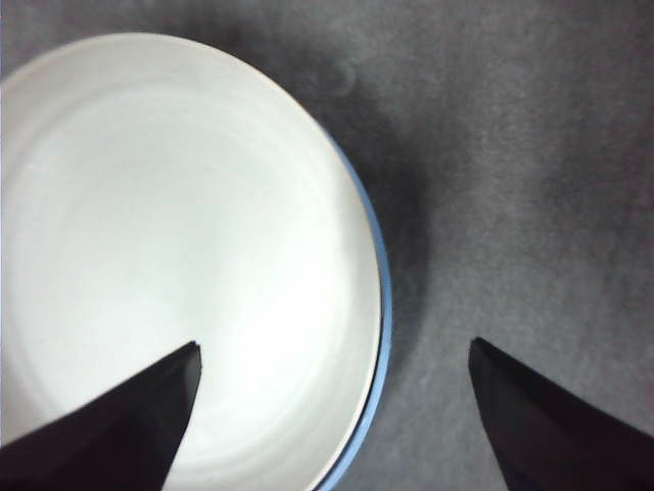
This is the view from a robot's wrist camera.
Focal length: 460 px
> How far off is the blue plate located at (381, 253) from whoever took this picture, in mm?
About 167mm.
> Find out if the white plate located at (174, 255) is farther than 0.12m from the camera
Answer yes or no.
Yes.
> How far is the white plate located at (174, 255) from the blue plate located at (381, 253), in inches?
About 4.2in.
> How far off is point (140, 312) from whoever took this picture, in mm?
About 222mm.
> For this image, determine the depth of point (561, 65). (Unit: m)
About 0.173m.
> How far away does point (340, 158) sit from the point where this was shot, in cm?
About 16.8cm.
